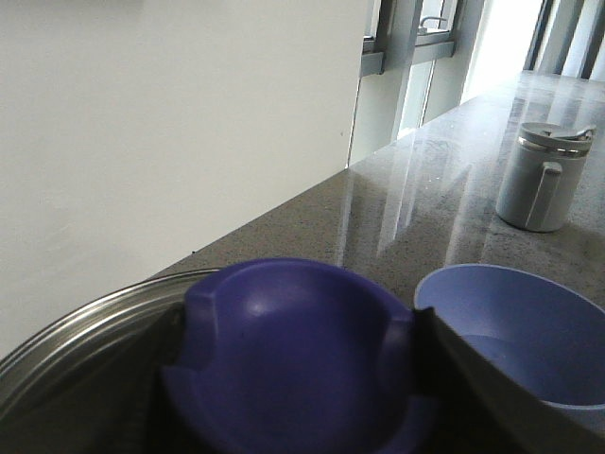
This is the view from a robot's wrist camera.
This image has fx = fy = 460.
Tell me the distance from the camera to the blue lid knob seen at (x=293, y=331).
=> 4.4 inches
Pixel (x=233, y=222) is how far from the camera?
=> 20.8 inches
Pick the nearer of pixel (x=236, y=154) and pixel (x=572, y=195).
=> pixel (x=236, y=154)
Does pixel (x=97, y=321) appear deeper in the image than pixel (x=112, y=257)? Answer yes or no.
=> no
Depth-wise, pixel (x=171, y=79) or pixel (x=414, y=312): which comes first?
=> pixel (x=414, y=312)
